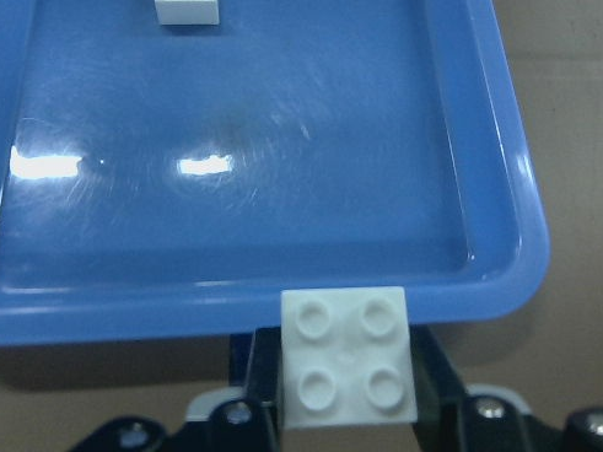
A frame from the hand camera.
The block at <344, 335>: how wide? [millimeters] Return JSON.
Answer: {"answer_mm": 31}
